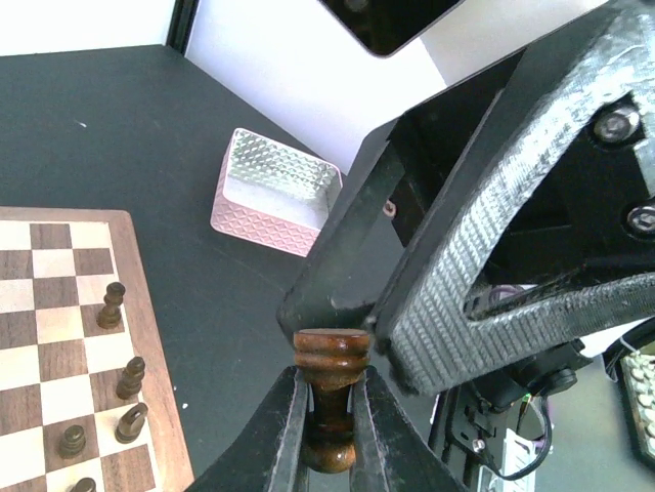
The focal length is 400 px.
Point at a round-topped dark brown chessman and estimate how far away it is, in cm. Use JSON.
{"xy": [331, 358], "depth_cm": 8.2}
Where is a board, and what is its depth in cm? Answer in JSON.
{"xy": [62, 363], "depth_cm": 29.3}
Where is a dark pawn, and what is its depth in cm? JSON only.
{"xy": [107, 318], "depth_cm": 31.8}
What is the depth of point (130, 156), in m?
0.509
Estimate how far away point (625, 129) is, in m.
0.081
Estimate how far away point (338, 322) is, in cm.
10.7
